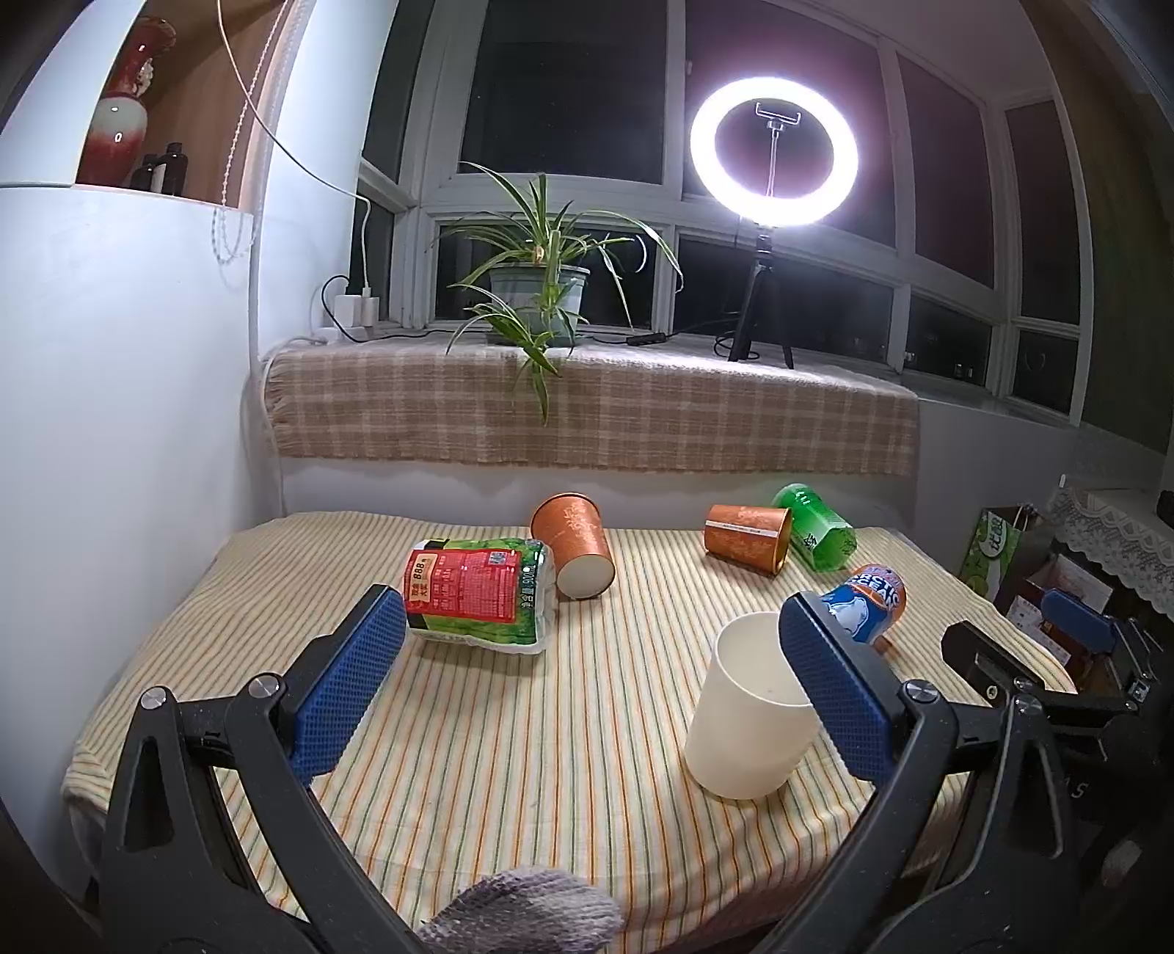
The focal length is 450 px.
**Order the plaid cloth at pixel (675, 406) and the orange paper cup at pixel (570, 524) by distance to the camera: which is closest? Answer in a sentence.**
The closer one is the orange paper cup.

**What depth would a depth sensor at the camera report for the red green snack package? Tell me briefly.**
Maybe 28.0 cm.

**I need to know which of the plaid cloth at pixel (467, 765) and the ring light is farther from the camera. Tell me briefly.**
The ring light, by depth.

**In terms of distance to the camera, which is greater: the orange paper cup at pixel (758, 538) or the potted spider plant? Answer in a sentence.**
The potted spider plant is further away.

